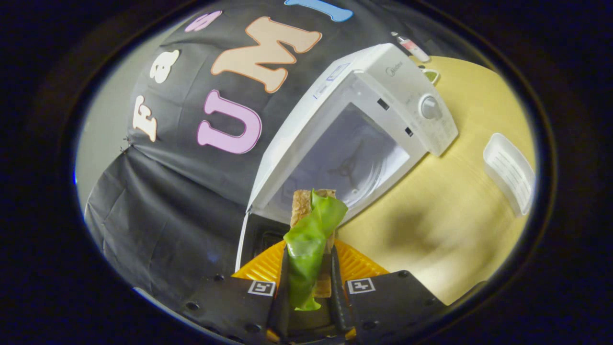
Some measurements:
The 3D distance between the point at <291, 285> and the point at <262, 70> comes to 24.6 inches.
The front-to-back separation from the point at <307, 245> back to the point at <376, 194> is 9.4 inches.
The point at <403, 239> is at a depth of 9.4 inches.
Compared with the point at <401, 211>, the point at <239, 96> is farther from the lens by 7.4 inches.
For the point at <291, 285> versus the point at <262, 70>, the deeper object is the point at <262, 70>.
As the crow flies, the point at <403, 239> to the point at <307, 245> is 10.0 inches.
